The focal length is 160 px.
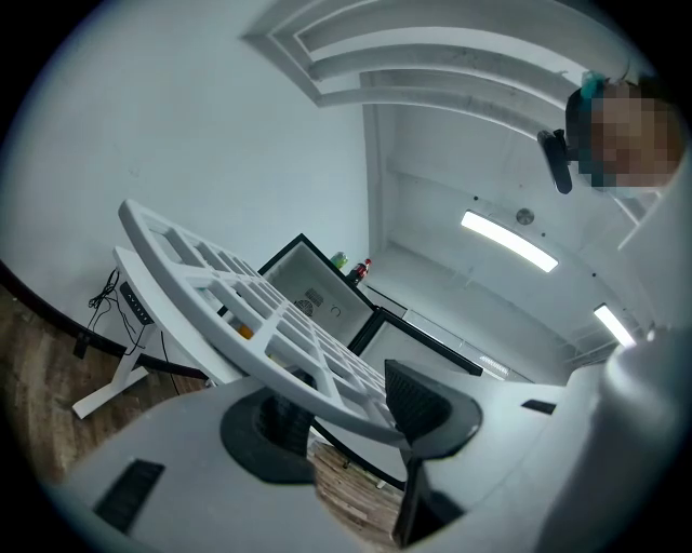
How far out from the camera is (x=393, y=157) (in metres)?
1.849

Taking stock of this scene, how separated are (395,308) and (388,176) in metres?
2.098

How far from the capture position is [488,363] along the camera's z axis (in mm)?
2002

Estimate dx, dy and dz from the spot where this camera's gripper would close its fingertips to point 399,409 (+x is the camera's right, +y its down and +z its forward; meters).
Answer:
(0.026, 0.033, -0.022)

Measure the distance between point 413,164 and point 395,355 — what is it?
2.239 metres

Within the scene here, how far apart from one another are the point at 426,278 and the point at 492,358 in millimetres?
1791

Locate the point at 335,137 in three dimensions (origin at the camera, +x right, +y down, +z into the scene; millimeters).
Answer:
(-94, -1113, 1055)

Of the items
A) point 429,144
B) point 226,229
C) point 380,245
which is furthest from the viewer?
point 380,245

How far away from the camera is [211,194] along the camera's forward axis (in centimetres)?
63.5

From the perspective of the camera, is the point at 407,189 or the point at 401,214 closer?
the point at 407,189

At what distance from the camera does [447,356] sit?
447 millimetres

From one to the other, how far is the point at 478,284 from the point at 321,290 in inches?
116.01

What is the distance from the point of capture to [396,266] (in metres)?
3.023

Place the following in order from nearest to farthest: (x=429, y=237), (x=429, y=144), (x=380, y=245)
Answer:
(x=429, y=144), (x=429, y=237), (x=380, y=245)

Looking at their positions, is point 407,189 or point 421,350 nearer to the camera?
point 421,350

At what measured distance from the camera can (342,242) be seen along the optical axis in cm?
185.8

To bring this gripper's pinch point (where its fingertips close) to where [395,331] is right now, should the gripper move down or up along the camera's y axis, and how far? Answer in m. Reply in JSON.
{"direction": "down", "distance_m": 0.126}

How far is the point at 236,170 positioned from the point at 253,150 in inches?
5.74

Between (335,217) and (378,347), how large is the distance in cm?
135.4

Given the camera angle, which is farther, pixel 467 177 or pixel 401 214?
pixel 401 214

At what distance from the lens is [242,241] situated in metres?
0.909

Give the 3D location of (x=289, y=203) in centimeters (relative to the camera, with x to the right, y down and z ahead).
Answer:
(-41.2, -52.8, 105.8)

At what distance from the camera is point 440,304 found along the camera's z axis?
8.305 ft

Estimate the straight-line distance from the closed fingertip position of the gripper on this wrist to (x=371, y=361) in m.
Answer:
0.433

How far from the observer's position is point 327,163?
3.727 feet

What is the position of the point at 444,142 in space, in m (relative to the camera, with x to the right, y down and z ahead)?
(1.063, -1.495, 1.321)

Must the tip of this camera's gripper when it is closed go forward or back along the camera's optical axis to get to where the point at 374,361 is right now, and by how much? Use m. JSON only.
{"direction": "forward", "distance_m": 0.372}
